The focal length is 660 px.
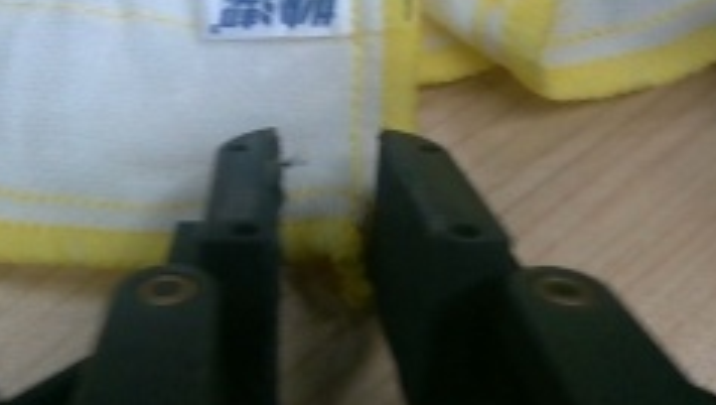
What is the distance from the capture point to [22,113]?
105mm

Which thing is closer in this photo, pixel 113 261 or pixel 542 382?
pixel 542 382

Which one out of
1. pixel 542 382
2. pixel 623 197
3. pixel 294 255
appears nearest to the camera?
pixel 542 382

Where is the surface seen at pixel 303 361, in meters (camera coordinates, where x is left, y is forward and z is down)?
(0.009, 0.104, 0.025)

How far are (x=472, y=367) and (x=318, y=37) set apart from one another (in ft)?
0.21

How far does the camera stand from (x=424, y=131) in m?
0.12

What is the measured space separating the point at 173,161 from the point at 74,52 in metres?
0.03

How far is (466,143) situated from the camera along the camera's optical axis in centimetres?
12.4

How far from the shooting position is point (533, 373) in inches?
2.54

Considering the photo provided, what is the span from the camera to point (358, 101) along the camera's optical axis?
0.12 meters

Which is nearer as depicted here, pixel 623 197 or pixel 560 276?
pixel 560 276

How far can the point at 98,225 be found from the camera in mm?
102

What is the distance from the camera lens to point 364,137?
0.380 feet

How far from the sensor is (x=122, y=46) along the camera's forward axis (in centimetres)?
11.2

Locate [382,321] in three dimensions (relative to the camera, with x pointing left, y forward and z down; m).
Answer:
(-0.003, 0.102, 0.018)

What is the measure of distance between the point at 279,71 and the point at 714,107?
8.3cm

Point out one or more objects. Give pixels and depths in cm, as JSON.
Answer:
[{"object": "small blue-printed label", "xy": [276, 1], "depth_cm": 11.8}, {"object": "cloth", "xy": [125, 61], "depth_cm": 11.1}]
